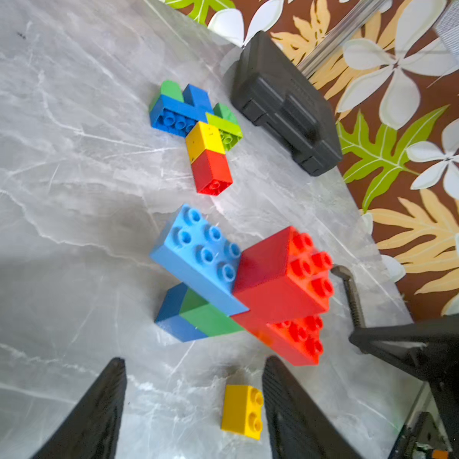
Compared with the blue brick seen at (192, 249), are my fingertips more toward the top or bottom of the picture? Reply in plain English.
The fingertips are closer to the bottom edge than the blue brick seen at (192, 249).
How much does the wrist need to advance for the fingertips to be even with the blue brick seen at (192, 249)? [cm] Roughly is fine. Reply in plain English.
Along the tool axis, the blue brick seen at (192, 249) sits beyond the tool tip by 6cm.
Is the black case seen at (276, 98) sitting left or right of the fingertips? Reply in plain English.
To center on the black case seen at (276, 98), the arm must translate right.
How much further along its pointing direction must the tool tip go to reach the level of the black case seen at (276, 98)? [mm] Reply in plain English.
In the pointing direction, the distance still to close between the jaws and the black case seen at (276, 98) is 396mm.
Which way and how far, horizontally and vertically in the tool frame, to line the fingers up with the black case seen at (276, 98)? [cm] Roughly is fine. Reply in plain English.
To center the black case seen at (276, 98) on the tool axis, the gripper moves 13cm to the right and 7cm up.
